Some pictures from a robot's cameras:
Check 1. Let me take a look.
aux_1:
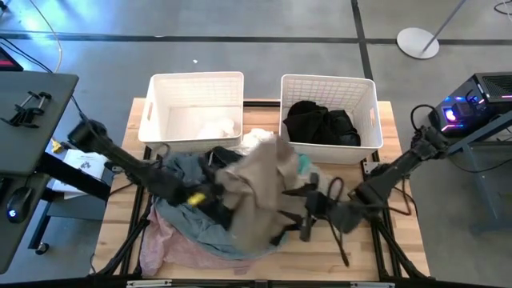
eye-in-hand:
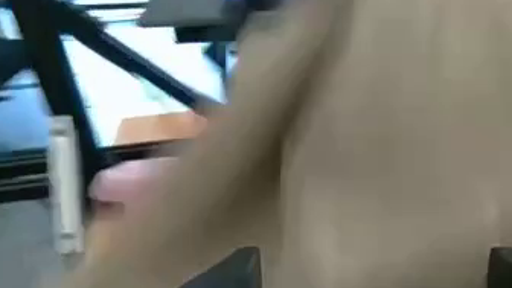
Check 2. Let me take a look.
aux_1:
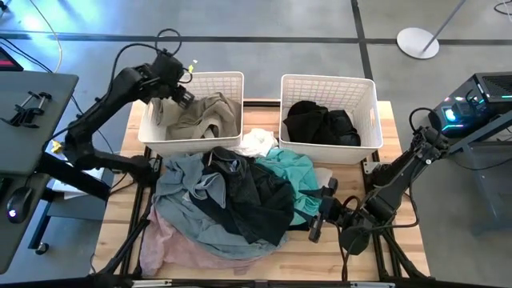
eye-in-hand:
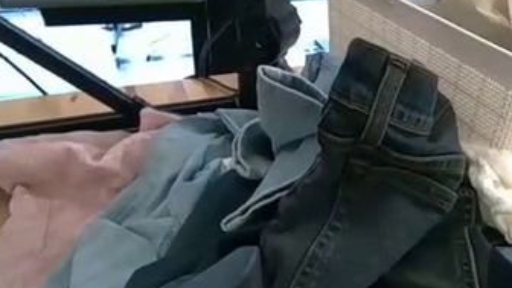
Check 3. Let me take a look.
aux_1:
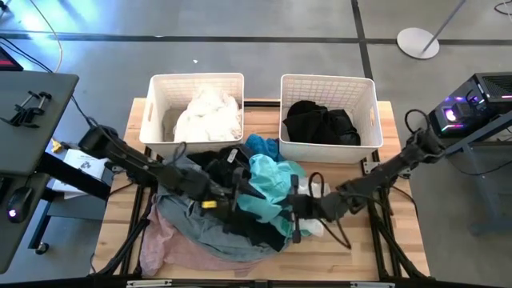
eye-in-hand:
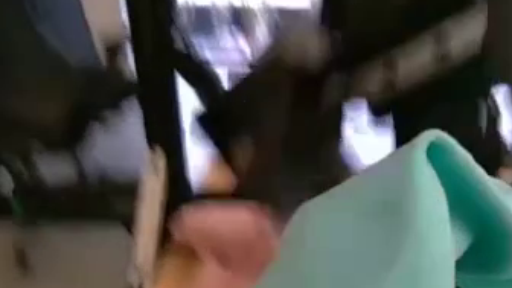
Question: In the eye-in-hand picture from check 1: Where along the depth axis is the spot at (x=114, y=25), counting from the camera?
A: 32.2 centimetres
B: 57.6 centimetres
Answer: B: 57.6 centimetres

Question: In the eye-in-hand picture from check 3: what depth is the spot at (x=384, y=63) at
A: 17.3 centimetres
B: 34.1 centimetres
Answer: A: 17.3 centimetres

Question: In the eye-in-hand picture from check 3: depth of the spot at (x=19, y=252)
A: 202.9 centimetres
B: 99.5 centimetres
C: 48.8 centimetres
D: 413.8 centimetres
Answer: A: 202.9 centimetres

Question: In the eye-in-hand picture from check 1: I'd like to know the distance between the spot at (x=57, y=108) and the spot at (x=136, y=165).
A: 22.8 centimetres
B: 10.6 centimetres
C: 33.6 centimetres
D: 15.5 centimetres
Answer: B: 10.6 centimetres

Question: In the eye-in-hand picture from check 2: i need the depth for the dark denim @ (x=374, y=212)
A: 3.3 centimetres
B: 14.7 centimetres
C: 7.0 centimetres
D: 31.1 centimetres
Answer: D: 31.1 centimetres

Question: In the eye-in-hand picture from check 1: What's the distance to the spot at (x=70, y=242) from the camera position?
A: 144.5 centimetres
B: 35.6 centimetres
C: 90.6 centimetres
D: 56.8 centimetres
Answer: D: 56.8 centimetres

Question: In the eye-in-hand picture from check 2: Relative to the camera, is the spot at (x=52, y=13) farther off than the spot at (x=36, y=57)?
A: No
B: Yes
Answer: B: Yes

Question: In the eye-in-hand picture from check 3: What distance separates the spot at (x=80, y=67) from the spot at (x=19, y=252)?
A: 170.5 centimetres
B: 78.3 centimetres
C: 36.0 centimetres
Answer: B: 78.3 centimetres

